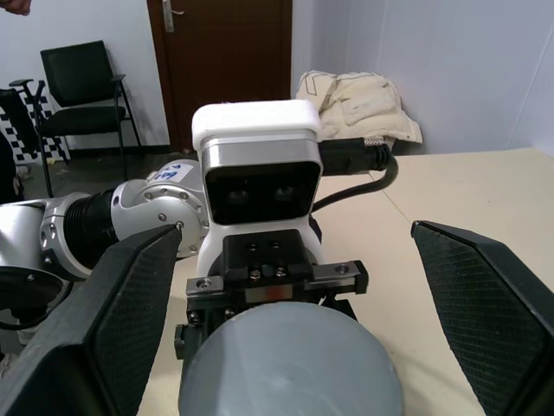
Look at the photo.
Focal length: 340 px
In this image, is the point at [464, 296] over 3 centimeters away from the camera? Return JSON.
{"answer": true}

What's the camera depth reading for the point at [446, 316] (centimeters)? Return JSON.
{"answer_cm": 8.5}

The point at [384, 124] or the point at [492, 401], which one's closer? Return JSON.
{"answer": "point at [492, 401]"}

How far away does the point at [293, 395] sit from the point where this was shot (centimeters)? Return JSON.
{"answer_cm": 7.3}

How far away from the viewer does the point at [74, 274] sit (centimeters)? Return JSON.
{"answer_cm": 23.4}

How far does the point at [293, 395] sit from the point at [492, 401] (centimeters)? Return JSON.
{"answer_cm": 4.0}

